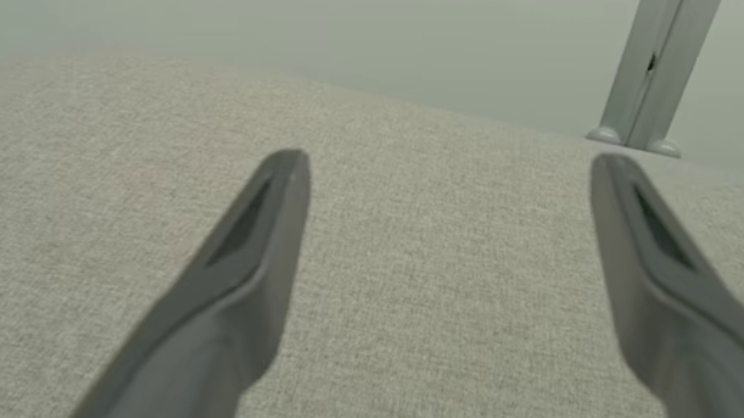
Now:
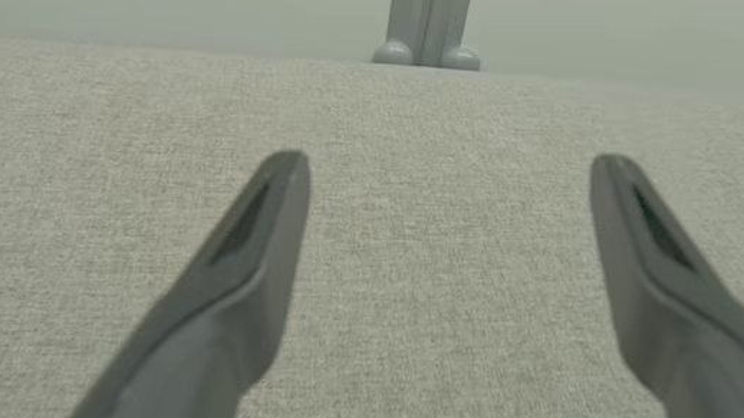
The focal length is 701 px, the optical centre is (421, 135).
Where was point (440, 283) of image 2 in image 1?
hidden
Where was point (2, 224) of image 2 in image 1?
[395, 215]
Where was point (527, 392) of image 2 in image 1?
out of view
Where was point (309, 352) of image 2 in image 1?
[598, 328]
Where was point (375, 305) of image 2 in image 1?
hidden
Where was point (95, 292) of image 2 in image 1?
[460, 265]
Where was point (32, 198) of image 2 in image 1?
[409, 202]
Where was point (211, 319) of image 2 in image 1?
on the gripper
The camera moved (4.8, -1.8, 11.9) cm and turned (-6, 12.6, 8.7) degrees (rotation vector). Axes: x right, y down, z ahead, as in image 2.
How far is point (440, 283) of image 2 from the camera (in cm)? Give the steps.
Same point in image 1: hidden, so can't triangulate
Depth ≈ 22.6 cm
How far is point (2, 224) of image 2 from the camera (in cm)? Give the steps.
Same point in image 1: (395, 215)
Lens distortion: small
With the camera's turn undone = (395, 215) rotated by (6, -12.6, -8.7) degrees = (245, 158)
Parallax in x = 245 − 2 = 243 px
Pixels from centre = 245 − 421 = -176 px
Depth = (focal length × move right − pixels from centre × move ahead) ÷ parallax = (701 × 4.8 − (-176) × 11.9) ÷ 243 = (3364.8 − (-2094.4)) ÷ 243 = 5459.2 ÷ 243 = 22.5 cm
